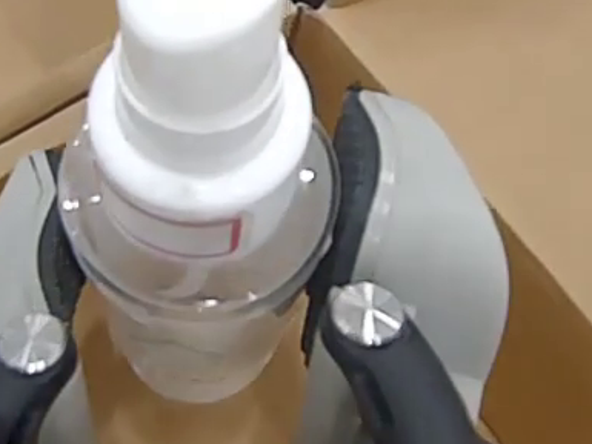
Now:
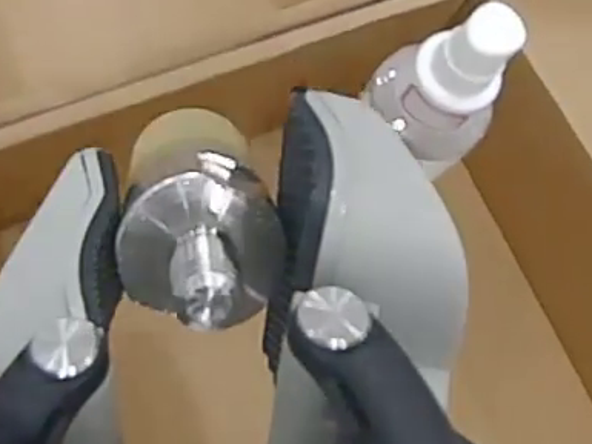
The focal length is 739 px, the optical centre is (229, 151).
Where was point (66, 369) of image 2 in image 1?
on the gripper
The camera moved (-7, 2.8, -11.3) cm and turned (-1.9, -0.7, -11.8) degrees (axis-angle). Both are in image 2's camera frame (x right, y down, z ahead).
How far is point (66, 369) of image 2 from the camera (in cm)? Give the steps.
Match in image 1: it moves with the camera, so can't triangulate
Depth ≈ 8.5 cm
